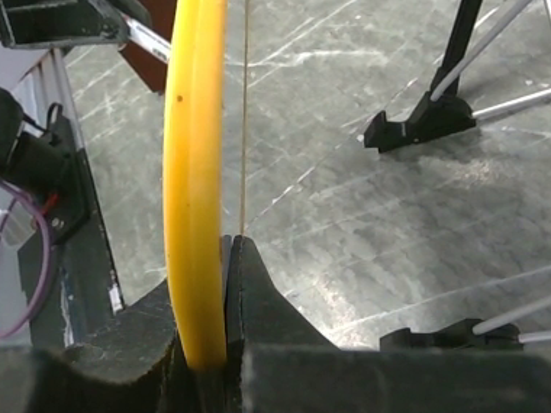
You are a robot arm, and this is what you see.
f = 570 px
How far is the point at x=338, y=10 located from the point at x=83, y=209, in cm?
My estimate is 33.3cm.
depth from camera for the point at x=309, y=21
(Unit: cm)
Close to 53.5cm.
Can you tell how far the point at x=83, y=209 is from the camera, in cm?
It's about 60.4cm away.
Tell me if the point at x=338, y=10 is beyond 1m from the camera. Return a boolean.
false
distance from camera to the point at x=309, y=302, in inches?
That's 15.9in.
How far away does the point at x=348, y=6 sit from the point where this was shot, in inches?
20.1in or so.
